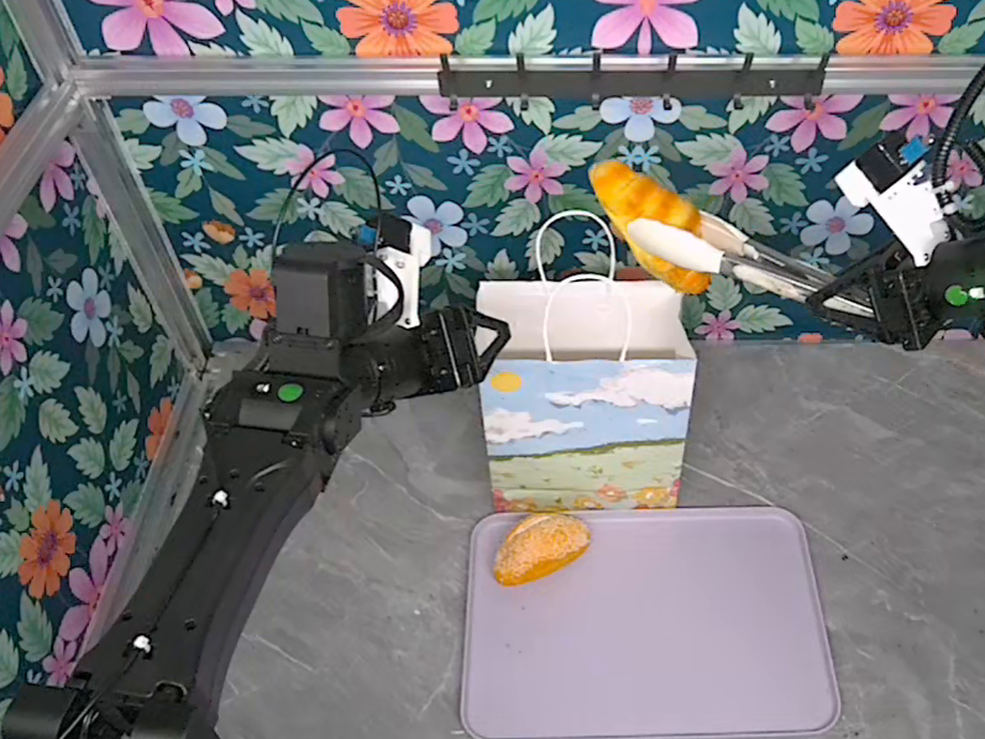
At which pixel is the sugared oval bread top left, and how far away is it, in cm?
(534, 549), 97.8 cm
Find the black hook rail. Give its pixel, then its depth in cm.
(597, 83), 93.9 cm
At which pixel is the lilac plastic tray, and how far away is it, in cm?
(655, 630), 98.6 cm
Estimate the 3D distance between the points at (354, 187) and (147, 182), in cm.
24.2
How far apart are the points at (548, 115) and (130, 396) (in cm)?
62.0
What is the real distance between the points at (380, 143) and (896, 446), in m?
0.72
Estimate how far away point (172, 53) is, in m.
0.94
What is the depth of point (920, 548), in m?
1.04
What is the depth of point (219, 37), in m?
0.93
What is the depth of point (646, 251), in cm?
78.8
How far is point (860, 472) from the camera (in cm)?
110.0
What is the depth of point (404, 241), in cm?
72.6
